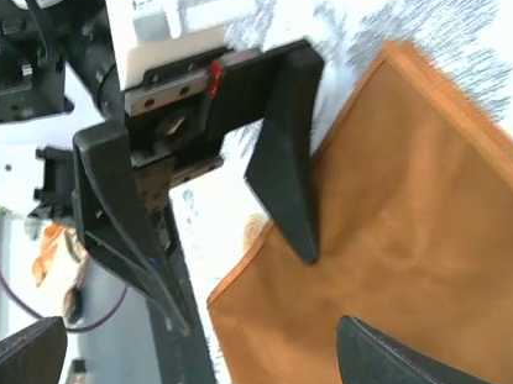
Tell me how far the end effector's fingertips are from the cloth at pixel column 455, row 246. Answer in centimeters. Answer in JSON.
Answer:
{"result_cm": 13.2}
